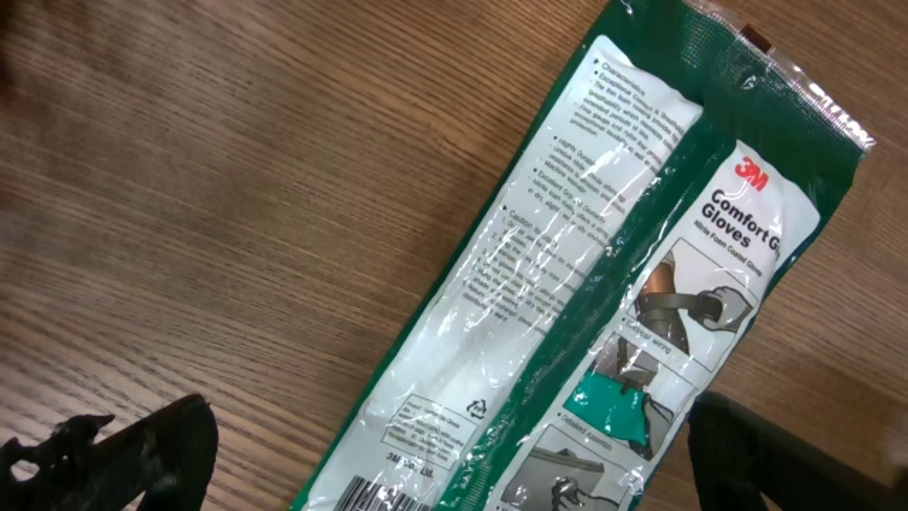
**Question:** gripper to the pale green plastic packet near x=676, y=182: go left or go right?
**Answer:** right

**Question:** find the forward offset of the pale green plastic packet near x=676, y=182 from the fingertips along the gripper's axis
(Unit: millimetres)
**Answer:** 111 millimetres

